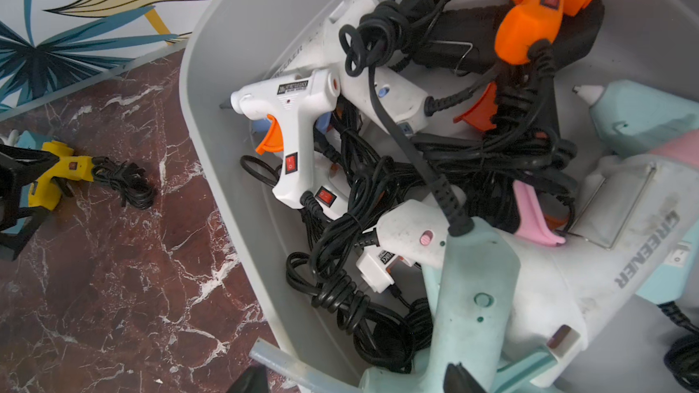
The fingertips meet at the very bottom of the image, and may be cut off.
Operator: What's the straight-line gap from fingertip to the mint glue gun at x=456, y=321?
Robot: Approx. 7.1 cm.
